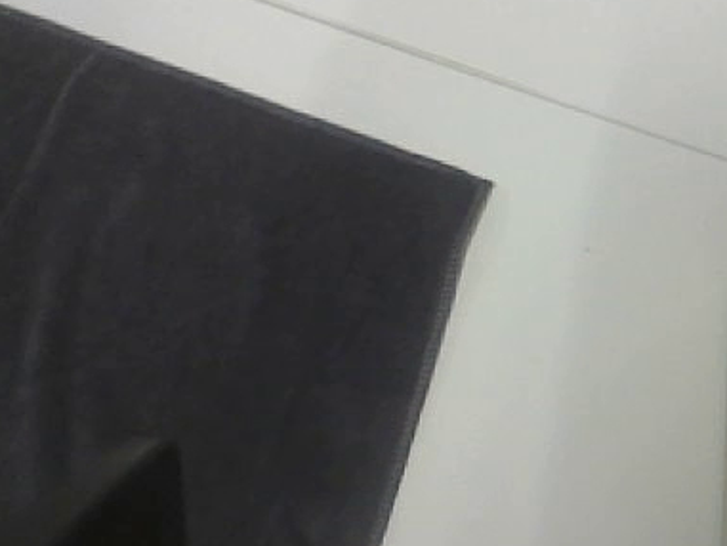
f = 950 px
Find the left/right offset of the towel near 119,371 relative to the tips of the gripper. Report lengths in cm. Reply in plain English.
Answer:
It comes to 15.5 cm left.
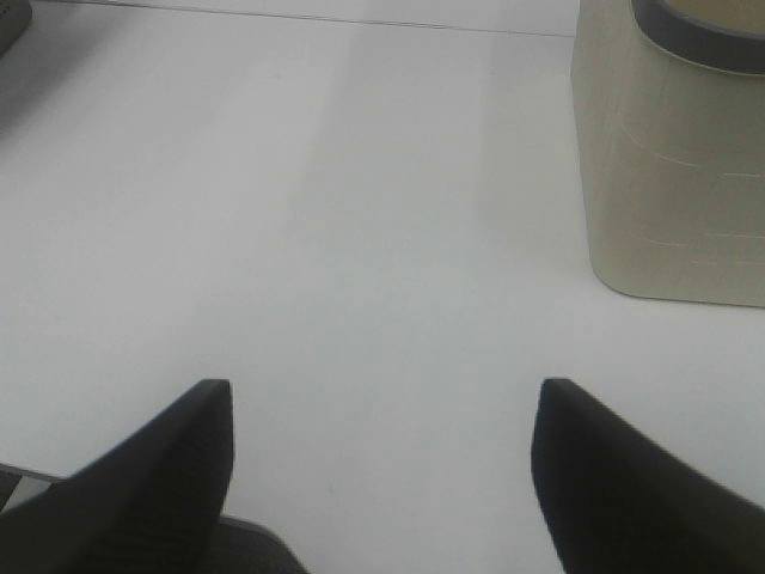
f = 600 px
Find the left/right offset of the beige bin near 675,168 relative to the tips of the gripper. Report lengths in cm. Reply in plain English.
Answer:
It comes to 16.5 cm right.
